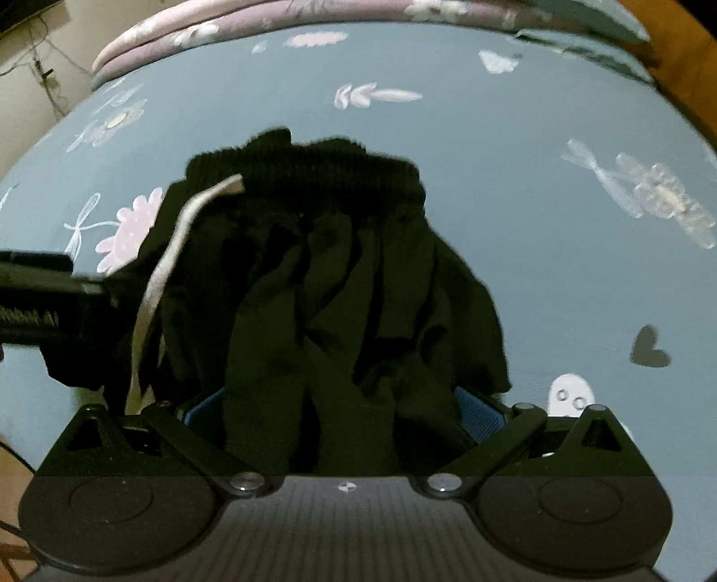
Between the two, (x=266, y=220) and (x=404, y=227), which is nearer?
(x=266, y=220)

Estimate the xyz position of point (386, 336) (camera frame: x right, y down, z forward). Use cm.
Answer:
(1.5, 1.2, 13.2)

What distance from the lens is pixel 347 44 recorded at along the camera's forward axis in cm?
51.4

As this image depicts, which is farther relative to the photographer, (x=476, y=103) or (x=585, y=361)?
(x=476, y=103)

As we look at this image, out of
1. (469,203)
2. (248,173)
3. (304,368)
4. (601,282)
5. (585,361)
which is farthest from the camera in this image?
(469,203)

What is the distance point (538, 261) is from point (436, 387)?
0.16 meters

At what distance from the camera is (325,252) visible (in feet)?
0.49

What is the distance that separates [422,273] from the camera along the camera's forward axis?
0.535 ft

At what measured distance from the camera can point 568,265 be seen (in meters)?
0.21

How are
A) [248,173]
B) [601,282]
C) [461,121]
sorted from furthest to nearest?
[461,121]
[601,282]
[248,173]

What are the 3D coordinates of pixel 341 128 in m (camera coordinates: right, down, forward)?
(-0.009, -0.194, 0.327)

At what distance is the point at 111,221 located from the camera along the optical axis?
11.86 inches

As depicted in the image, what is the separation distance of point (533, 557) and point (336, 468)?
67mm

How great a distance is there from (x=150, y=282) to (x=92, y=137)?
27.25 inches

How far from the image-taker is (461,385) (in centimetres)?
13.0

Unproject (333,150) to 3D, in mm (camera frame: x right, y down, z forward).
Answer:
(-9, -82, 160)

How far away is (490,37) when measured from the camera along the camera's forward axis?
54.4 centimetres

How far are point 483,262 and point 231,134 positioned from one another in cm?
33.0

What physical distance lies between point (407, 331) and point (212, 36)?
117.3cm

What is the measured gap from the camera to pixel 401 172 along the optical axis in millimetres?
184

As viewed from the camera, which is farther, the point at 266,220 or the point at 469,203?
the point at 469,203

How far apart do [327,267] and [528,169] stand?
0.25 metres

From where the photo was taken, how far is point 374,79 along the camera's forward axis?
1.301 feet
